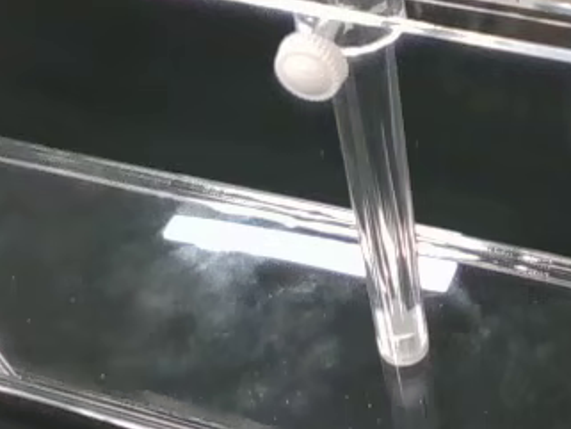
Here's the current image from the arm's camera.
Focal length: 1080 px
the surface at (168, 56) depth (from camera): 445 millimeters
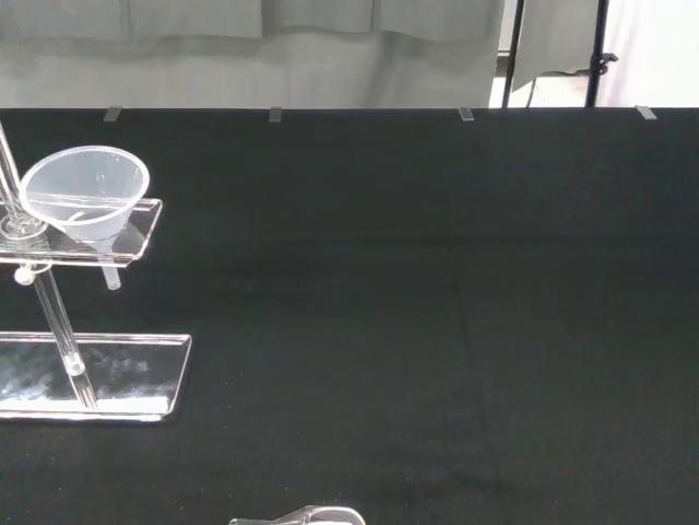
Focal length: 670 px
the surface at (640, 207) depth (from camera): 858 millimeters
